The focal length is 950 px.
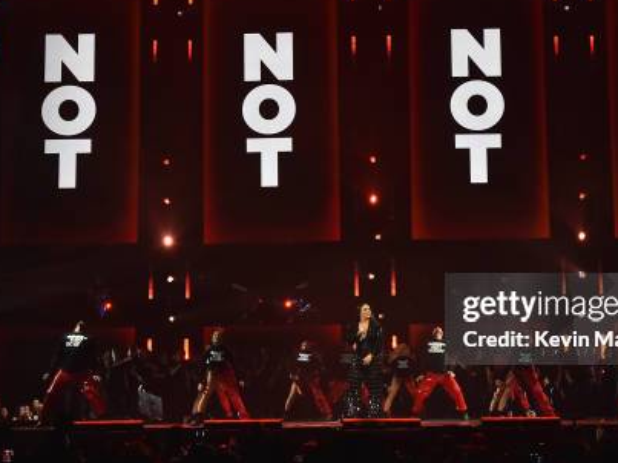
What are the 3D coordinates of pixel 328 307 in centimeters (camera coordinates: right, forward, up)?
(32, 1541, -122)

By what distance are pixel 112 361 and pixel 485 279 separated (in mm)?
5990

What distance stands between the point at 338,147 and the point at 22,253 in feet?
17.7

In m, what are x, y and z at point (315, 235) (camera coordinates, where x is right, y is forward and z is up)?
(0.10, 15.47, -0.06)

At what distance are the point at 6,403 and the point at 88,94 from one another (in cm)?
515

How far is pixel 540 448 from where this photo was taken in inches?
268

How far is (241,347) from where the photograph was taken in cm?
1582

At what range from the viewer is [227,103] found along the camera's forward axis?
15.6 meters

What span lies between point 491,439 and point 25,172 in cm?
954

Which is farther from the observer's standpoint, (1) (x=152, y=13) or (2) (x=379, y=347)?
(1) (x=152, y=13)

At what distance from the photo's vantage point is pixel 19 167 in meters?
15.7

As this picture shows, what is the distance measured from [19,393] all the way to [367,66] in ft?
25.3

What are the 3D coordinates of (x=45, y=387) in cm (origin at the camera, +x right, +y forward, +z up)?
(-388, 1431, -229)

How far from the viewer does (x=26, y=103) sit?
15.7m

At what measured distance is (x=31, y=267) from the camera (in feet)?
51.4

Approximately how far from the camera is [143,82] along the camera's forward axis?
15.9 m

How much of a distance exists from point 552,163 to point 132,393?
299 inches

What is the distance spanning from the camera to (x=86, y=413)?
574 inches

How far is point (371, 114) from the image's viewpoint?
15375mm
